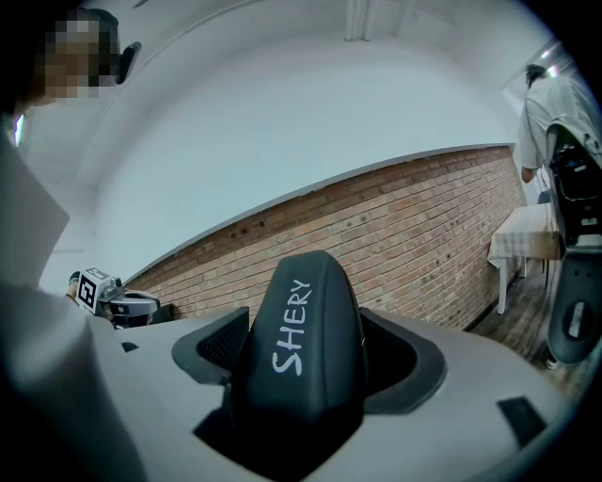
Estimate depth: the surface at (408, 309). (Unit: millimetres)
I'd say 695 mm.
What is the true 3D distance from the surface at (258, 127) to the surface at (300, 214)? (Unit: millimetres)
My estimate is 536 mm.
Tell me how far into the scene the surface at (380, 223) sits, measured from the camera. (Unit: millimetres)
Around 719 mm.
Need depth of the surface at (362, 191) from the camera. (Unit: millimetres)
About 727 mm.
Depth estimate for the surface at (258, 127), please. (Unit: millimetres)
The surface at (258, 127) sits about 634 mm away.
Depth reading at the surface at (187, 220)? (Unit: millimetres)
680 mm from the camera.
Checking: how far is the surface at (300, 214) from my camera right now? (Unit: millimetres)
The camera is 764 mm from the surface at (300, 214).
